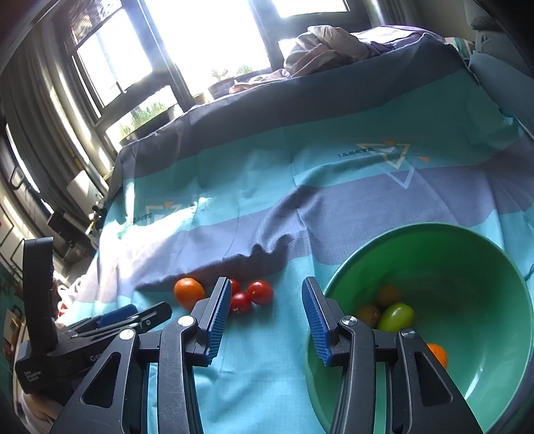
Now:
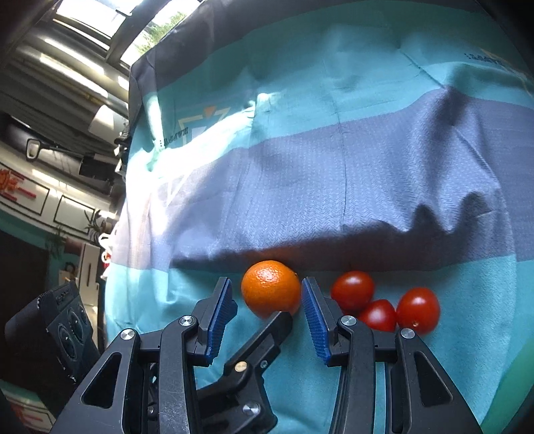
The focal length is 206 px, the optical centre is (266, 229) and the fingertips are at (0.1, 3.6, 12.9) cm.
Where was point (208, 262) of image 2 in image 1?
[159, 284]
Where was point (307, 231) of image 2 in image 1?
[208, 263]
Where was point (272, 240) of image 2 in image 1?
[192, 269]
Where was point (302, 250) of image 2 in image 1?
[205, 272]
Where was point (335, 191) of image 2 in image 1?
[225, 248]
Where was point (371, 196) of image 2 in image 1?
[240, 247]
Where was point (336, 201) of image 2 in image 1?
[224, 251]
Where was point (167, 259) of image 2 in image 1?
[130, 291]
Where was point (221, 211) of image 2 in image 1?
[169, 263]
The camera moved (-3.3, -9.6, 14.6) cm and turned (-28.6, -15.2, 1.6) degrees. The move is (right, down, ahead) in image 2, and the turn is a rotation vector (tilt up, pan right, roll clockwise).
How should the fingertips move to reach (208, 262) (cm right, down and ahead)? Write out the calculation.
Match in image 1: (159, 284)
Lens distortion: too large to triangulate
Depth by eye ≈ 18.1 cm
Right of the camera ≈ -5.3 cm
Down from the camera ≈ 3.1 cm
From the fingertips = (right, down, depth) - fingertips = (-5.3, 3.1, 18.1) - (0.1, 3.6, 12.9) = (-5.4, -0.5, 5.2) cm
Would closing now pinch that exact spot? no
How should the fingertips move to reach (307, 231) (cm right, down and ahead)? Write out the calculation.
Match in image 1: (208, 263)
Lens distortion: small
With the camera's turn undone = (208, 263) rotated by (28.6, 15.2, -1.6) degrees = (263, 158)
Parallax in y = 158 - 231 = -73 px
Pixels from centre = 158 - 229 = -71 px
Depth = (focal length · move down - pixels from centre · move ahead) / parallax = (206 · (-9.6) - (-71) · 14.6) / (-73) = (-1977.6 - (-1036.6)) / (-73) = -941 / (-73) = 12.9 cm
Right of the camera = (x - centre x) · depth / focal length = (307 - 266) · 12.9 / 206 = 2.6 cm
Down from the camera = (y - centre y) · depth / focal length = (231 - 229) · 12.9 / 206 = 0.1 cm
From the fingertips = (right, down, depth) - fingertips = (2.6, 0.1, 12.9) - (0.1, 3.6, 12.9) = (2.5, -3.5, 0.0) cm
Would closing now pinch that exact spot? no
